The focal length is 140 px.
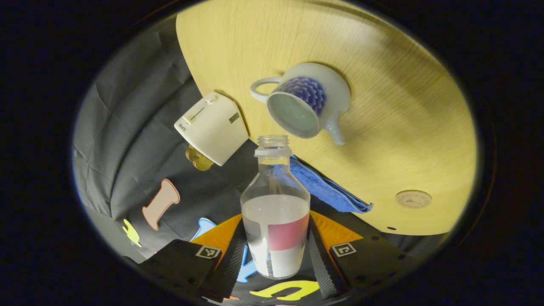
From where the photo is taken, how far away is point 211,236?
8.5 cm

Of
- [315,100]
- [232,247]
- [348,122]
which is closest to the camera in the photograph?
[232,247]

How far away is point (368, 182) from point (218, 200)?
0.47 meters

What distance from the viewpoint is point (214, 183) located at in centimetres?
46.5

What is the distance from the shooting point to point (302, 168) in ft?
1.26

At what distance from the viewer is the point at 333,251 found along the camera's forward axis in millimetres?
60

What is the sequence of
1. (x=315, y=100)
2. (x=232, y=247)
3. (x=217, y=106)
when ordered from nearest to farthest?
1. (x=232, y=247)
2. (x=315, y=100)
3. (x=217, y=106)

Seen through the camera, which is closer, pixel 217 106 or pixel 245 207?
pixel 245 207

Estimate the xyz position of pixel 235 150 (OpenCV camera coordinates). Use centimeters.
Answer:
(-12.6, -1.9, 44.9)

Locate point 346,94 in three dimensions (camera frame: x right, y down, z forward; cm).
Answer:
(7.6, -7.1, 11.2)

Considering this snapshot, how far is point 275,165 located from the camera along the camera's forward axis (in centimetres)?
10.7

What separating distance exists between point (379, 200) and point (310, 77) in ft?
1.22

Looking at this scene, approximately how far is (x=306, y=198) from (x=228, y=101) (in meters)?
0.31

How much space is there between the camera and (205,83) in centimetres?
31.9

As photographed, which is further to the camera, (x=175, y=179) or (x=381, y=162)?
(x=175, y=179)

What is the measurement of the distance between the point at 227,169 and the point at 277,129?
0.925ft

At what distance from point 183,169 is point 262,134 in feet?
1.21

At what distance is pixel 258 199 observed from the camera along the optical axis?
3.87 inches

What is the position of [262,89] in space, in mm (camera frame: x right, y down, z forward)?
(-17, -119, 191)

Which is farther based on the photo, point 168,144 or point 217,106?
point 168,144

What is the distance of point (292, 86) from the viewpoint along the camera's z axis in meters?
0.10

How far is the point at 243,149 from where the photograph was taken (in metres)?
0.52

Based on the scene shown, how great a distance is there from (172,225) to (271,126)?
597 mm
